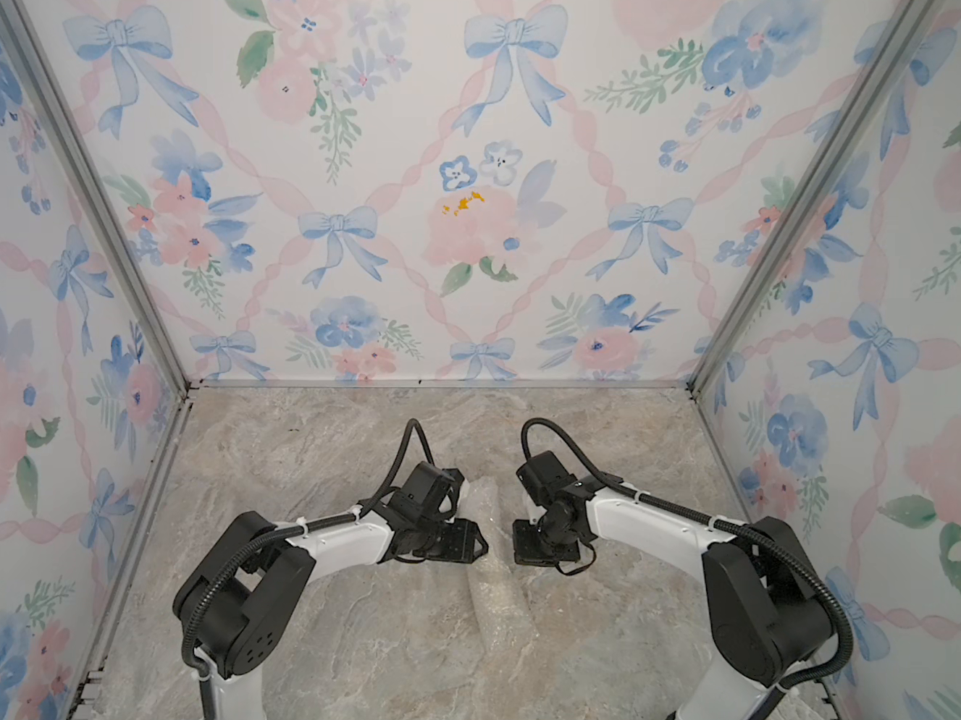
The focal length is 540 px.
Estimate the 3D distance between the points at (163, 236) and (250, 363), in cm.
32.2
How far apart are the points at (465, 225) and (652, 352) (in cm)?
52.8
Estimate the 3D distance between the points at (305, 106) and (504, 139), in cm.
31.4
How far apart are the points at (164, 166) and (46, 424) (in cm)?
45.6
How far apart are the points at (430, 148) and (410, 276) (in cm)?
23.8
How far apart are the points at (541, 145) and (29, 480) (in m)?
0.927
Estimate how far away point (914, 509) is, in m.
0.731
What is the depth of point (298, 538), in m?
0.542
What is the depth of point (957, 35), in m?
0.680
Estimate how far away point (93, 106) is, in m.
0.817
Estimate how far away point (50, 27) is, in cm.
74.2
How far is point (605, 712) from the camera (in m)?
0.804
